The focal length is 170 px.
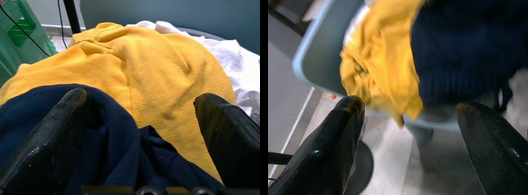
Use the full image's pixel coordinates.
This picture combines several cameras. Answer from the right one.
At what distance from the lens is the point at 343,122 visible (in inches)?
2.72

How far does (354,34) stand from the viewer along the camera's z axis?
0.274 meters

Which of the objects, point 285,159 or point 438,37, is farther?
point 285,159

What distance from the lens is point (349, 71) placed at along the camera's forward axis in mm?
273

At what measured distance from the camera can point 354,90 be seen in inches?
10.87

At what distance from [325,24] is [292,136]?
0.917 metres

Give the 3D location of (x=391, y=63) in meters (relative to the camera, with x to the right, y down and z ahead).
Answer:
(-0.009, -0.047, 0.226)

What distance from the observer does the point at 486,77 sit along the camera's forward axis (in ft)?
0.561

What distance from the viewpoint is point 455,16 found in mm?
164

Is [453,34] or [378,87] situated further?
[378,87]

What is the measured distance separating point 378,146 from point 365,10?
0.671 metres

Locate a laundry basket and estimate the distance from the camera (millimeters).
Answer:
[319, 52], 312 millimeters

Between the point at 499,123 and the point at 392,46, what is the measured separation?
0.193 meters

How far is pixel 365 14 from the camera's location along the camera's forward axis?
0.893 ft

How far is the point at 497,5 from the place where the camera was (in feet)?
0.513

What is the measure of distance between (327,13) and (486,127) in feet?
1.159

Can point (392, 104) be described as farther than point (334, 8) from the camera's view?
No

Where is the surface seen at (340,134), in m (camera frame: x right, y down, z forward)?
(-0.022, 0.014, 0.065)
